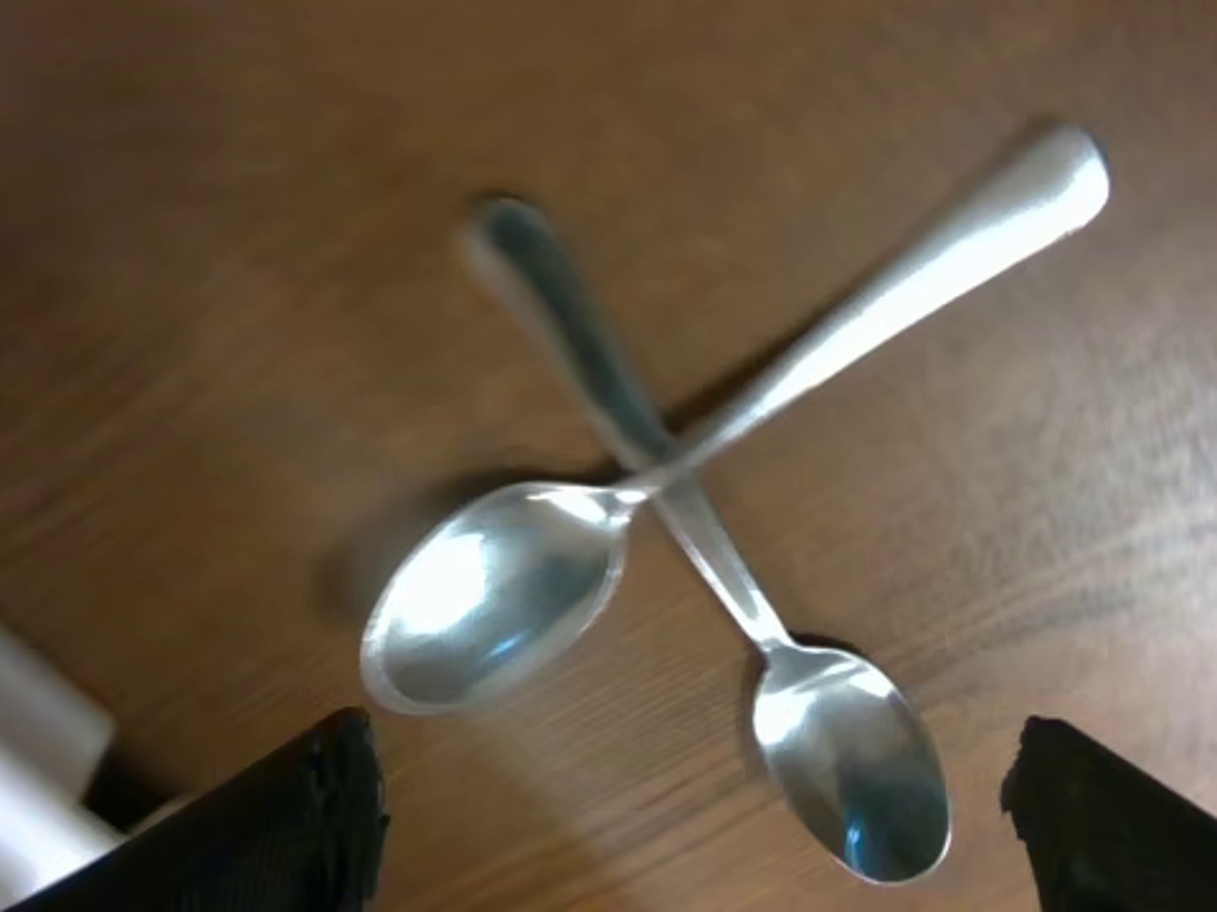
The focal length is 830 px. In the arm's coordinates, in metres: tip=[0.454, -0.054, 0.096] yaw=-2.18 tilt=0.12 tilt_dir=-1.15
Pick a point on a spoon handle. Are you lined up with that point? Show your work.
Spoon handle: pixel (1033, 203)
Where the gripper would land: (670, 462)
Gap right in the image ≈ 0.078 m
Gap up in the image ≈ 0.058 m
Image right, in the arm's axes = (cos(yaw), sin(yaw)) = (cos(-2.18), sin(-2.18)) = (-0.572, -0.820)
Image up, in the arm's axes = (-sin(yaw), cos(yaw)) = (0.820, -0.572)
Move = gap right * image right + gap up * image up = 0.078 * (-0.572, -0.820) + 0.058 * (0.820, -0.572) = (0.003, -0.097) m
Target = tip + move = (0.454, -0.054) + (0.003, -0.097) = (0.457, -0.151) m
Length of the move = sqrt(0.003^2 + (-0.097)^2) = 0.097 m
Lined up (within 0.02 m)? 0.097 >= 0.02, so no
